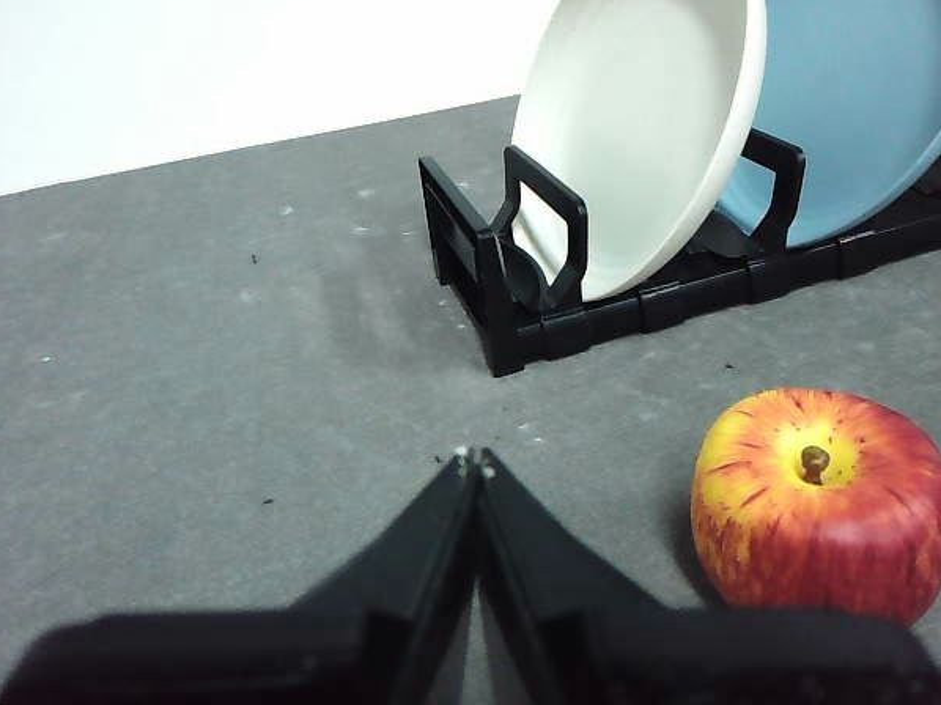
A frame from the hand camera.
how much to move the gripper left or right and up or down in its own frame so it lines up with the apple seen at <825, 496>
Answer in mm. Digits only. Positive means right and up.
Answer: 94, -38
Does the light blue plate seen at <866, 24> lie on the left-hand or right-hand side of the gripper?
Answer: right
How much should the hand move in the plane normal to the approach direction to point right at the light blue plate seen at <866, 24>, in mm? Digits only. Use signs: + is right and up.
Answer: 213, 90
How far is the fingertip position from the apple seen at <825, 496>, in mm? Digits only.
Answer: 113
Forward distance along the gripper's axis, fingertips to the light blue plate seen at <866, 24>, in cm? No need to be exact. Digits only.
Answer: 31
